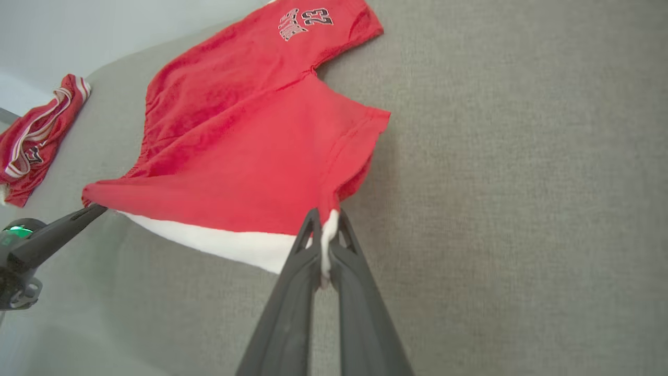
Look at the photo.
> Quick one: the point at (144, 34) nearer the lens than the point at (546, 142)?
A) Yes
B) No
B
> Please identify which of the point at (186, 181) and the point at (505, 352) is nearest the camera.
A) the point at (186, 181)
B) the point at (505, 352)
B
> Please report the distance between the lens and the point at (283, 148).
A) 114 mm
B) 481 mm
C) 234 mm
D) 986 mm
C
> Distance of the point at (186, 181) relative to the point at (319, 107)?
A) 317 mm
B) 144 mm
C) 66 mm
B
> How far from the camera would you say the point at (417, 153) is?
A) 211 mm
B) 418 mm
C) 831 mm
A
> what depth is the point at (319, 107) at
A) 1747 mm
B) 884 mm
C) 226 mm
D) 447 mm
C
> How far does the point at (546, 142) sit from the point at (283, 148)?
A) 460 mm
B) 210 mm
B
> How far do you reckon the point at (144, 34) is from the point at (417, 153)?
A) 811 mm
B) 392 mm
A
